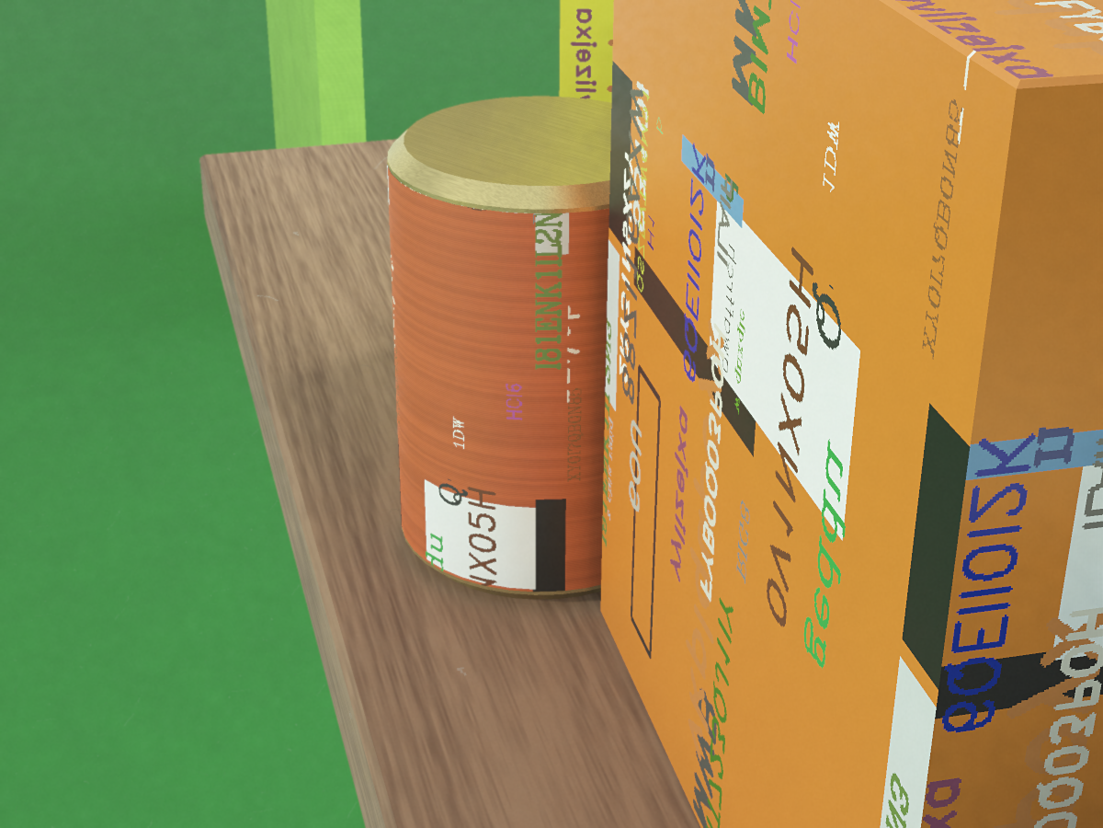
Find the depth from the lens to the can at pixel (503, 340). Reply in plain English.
16.2 inches or so.

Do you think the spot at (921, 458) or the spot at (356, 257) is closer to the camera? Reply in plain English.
Pretty sure it's the spot at (921, 458).

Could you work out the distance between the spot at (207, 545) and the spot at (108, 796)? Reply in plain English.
Close to 16.7 inches.

